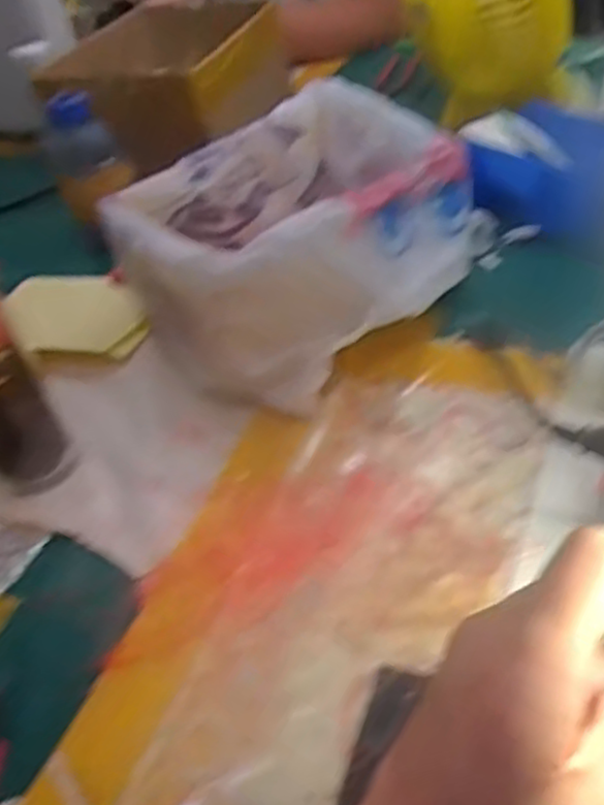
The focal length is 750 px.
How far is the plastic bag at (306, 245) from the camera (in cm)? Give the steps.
Edges: (151, 335), (466, 159)
Actual size ≈ 31.3 cm
Apparent size = √((466 − 151)² + (335 − 159)²) = 361 px
Depth = focal length × actual size / apparent size = 750 × 31.3 / 361 = 65.0 cm
